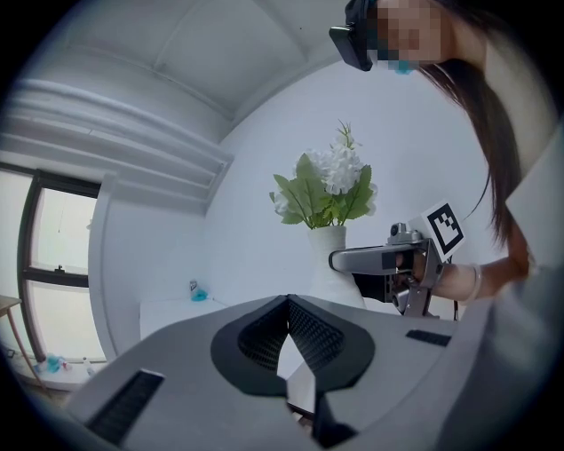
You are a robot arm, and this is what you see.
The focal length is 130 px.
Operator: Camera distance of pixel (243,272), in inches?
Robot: 30.9 inches
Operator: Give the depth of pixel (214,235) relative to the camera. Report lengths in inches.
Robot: 41.1 inches
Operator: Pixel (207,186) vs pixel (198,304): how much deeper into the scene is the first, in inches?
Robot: 16.5 inches
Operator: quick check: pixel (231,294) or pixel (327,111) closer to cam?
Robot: pixel (327,111)
